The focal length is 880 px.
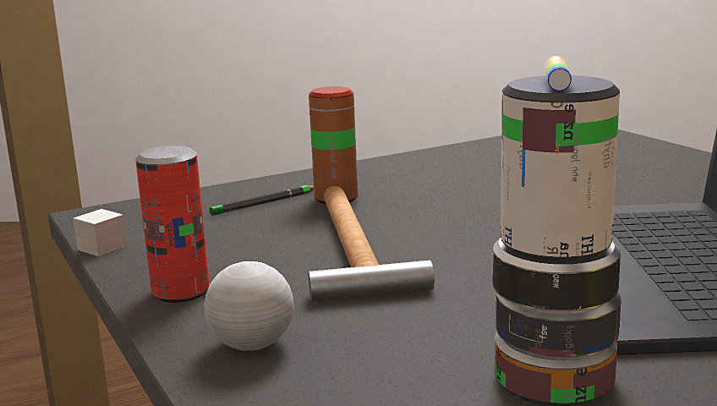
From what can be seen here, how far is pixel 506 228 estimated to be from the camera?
589mm

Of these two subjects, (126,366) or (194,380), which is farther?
(126,366)

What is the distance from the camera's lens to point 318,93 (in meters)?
1.018

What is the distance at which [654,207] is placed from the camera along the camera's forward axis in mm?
961

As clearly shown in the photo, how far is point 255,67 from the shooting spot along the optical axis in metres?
3.592

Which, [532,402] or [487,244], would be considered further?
[487,244]

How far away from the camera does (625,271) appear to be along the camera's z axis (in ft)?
2.606

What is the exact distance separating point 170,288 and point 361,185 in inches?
15.45

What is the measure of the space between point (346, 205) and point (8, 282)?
2688 mm

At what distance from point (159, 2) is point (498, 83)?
1.400 meters

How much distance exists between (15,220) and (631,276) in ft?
12.118

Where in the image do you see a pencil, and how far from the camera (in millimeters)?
(259,200), 1061 millimeters

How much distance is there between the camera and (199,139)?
12.245 ft

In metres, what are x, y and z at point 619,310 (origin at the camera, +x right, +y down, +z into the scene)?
(0.177, 0.073, 0.602)

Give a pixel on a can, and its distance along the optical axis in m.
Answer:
[558, 167], 0.550 m

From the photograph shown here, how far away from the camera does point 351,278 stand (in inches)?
30.64

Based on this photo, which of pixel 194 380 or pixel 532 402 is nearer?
pixel 532 402

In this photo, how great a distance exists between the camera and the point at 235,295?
2.181 feet

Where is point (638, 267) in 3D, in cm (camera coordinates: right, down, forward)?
(25.4, 5.9, 80.1)
